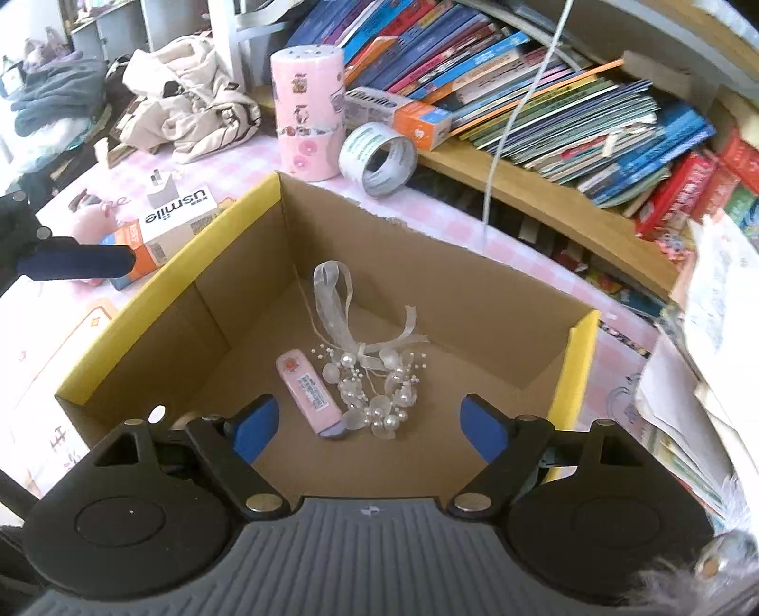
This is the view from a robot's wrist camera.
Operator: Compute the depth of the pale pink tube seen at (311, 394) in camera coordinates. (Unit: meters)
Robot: 0.253 m.
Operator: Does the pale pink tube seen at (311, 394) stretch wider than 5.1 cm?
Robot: Nope.
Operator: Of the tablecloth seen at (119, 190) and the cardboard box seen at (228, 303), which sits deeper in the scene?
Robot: The tablecloth.
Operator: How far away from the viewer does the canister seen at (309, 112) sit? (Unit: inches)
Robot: 13.6 in.
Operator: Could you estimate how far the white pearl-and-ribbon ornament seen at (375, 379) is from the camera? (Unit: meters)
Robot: 0.263 m.
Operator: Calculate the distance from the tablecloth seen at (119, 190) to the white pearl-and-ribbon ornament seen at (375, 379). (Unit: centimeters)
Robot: 49.9 cm.
